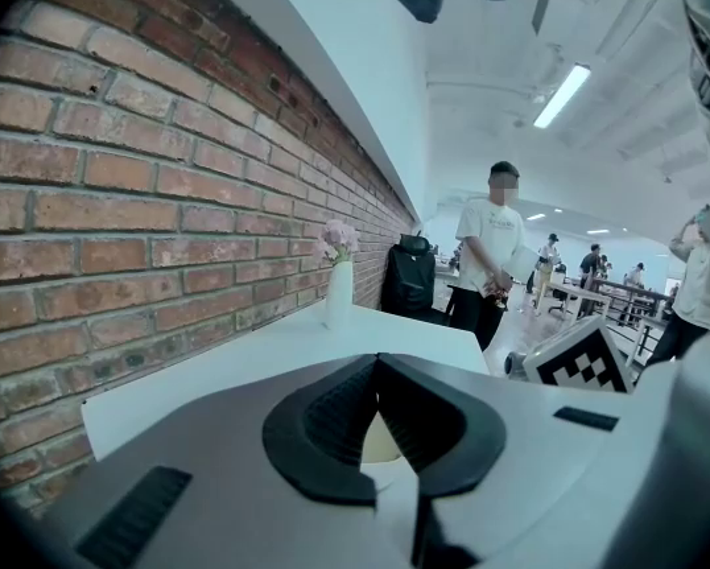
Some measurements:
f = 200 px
<question>Quick one: how much further out is the spot at pixel (479, 143) than the spot at pixel (260, 392)?</question>
<answer>Approx. 2.28 meters</answer>
<question>Quick one: how much further out is the spot at pixel (440, 145) than the spot at pixel (457, 103)?</question>
<answer>Approx. 0.79 meters</answer>
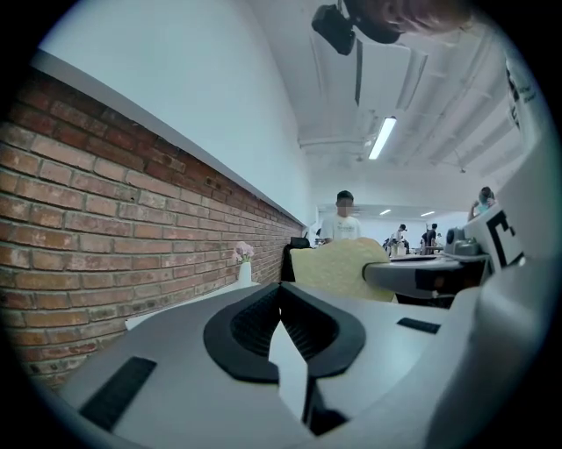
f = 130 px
<question>Quick one: how much further out is the spot at pixel (210, 204) than the spot at pixel (361, 260)?</question>
<answer>Approx. 0.50 meters</answer>
<question>Quick one: how much further out is the spot at pixel (296, 171) than the spot at pixel (261, 311)?</question>
<answer>Approx. 1.87 meters</answer>
